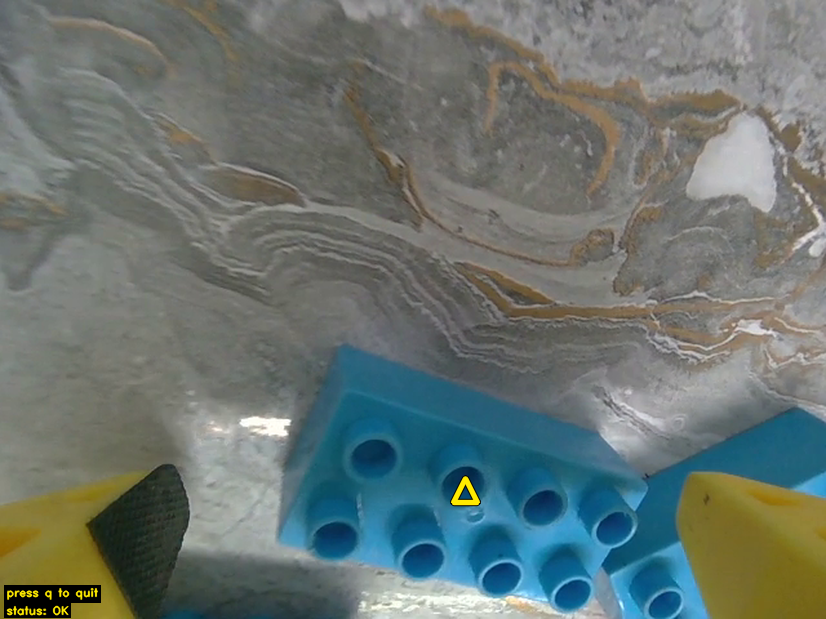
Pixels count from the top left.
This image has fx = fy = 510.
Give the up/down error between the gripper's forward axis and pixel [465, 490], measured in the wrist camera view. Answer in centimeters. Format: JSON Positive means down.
{"down_cm": -0.7}

